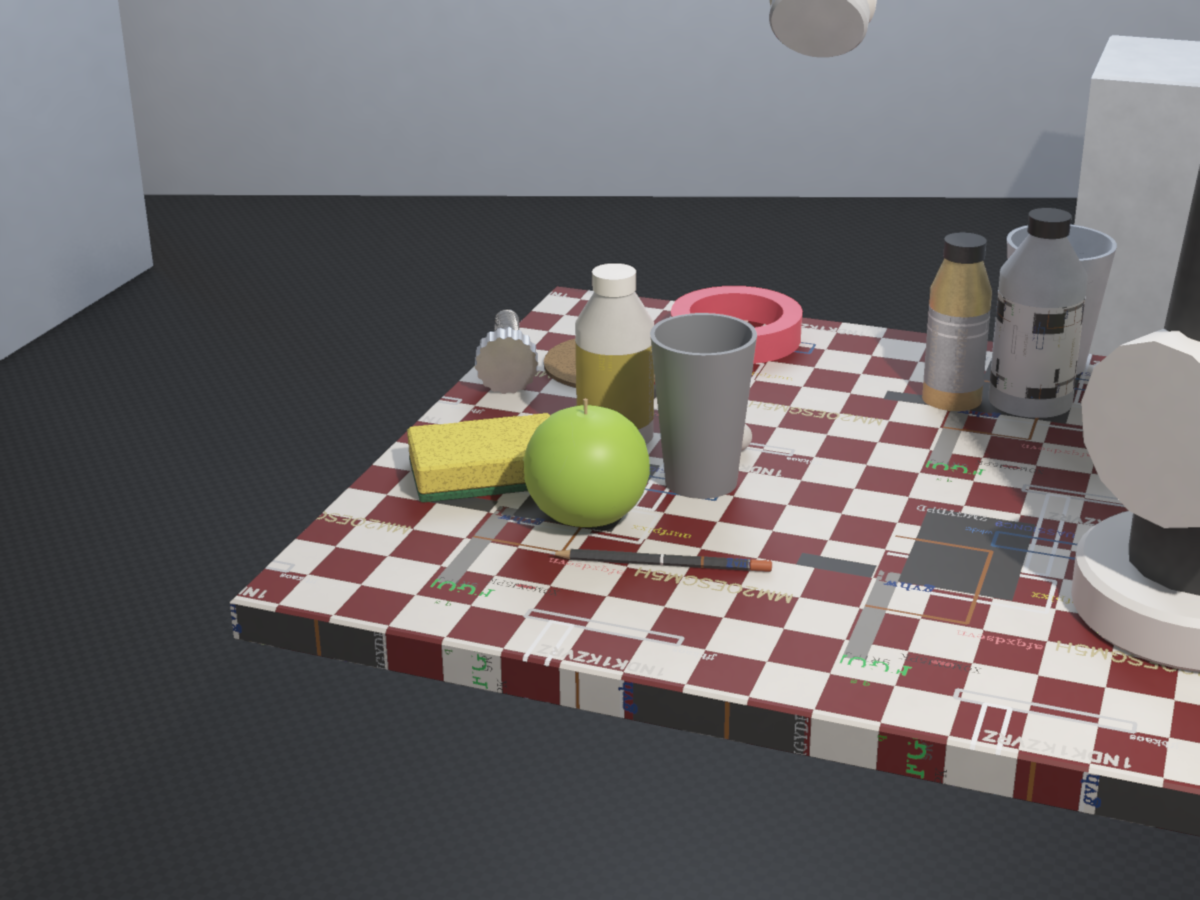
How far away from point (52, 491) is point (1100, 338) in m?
1.599

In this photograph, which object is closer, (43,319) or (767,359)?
(767,359)

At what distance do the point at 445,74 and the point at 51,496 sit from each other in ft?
4.846

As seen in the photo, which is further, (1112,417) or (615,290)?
(615,290)

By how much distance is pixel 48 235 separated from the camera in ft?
10.481

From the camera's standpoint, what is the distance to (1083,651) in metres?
1.045

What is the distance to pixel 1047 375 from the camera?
130.7 centimetres

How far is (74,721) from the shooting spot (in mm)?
2162

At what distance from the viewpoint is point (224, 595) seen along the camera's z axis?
2.418 metres

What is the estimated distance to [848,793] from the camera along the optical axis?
202.2cm

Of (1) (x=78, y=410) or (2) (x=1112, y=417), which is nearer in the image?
(2) (x=1112, y=417)

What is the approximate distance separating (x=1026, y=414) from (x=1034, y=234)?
135 mm

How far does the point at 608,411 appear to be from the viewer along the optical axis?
116.9cm

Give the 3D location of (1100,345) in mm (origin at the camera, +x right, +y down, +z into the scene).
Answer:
(761, -159, 2722)

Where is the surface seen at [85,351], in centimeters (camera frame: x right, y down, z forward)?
(-90.7, -17.4, 315.8)

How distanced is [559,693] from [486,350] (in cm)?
37.9

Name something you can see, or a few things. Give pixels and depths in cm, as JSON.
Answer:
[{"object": "bolt", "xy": [506, 356], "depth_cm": 135.5}, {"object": "bottle", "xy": [616, 349], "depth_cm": 124.4}]

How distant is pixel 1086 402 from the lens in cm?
102.6
